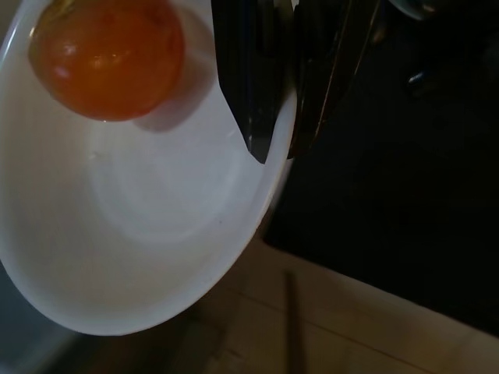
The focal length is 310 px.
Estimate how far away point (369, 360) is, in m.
0.826
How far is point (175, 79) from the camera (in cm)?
12.6
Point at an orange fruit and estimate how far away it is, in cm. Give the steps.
Location: (107, 59)
Edges: (29, 60), (184, 60)
Size in pixels = 184 - 29 = 155 px
True size: about 5.7 cm
Distance = focal length * true size / size in pixels = 310 * 5.7 / 155 = 11.4 cm
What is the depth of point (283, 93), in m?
0.072
